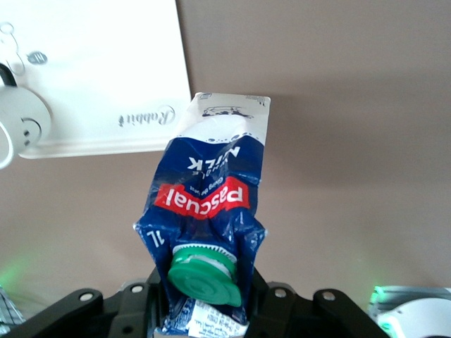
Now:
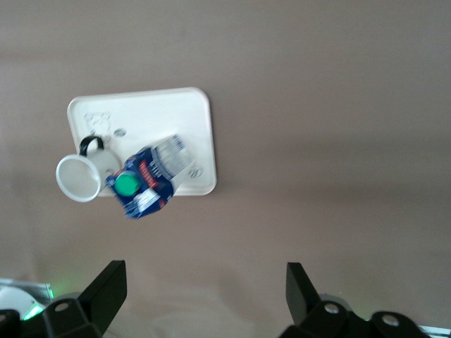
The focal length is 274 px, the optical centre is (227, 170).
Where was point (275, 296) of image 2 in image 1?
[278, 269]
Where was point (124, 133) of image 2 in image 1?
[44, 59]
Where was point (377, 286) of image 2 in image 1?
[405, 250]
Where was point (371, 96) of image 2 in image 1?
out of view
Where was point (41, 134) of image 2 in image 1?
out of view
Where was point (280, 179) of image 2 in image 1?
[290, 121]
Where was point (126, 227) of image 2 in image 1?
[76, 198]
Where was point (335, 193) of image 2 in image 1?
[366, 137]
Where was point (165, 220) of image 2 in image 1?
[128, 187]
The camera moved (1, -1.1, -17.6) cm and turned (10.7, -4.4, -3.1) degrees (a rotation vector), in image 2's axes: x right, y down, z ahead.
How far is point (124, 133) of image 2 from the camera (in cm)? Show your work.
Same point in image 1: (44, 59)
Lens distortion: small
Without the rotation = (44, 59) rotated by (-10.7, 4.4, 3.1) degrees = (86, 110)
Disparity in x = 86 - 124 = -38 px
Pixels from centre = 86 - 227 = -141 px
Depth = (focal length · move right - pixels from centre · move ahead) / disparity = (274 · 1 - (-141) · (-17.6)) / (-38) = (274 - 2481.6) / (-38) = -2207.6 / (-38) = 58.1 cm
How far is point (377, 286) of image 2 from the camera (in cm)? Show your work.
Same point in image 1: (405, 250)
Lens distortion: small
Without the rotation = (405, 250) rotated by (-10.7, 4.4, 3.1) degrees = (447, 328)
Disparity in x = 447 - 377 = 70 px
Pixels from centre = 447 - 227 = 220 px
Depth = (focal length · move right - pixels from centre · move ahead) / disparity = (274 · 1 - 220 · (-17.6)) / 70 = (274 - (-3872)) / 70 = 4146 / 70 = 59.2 cm
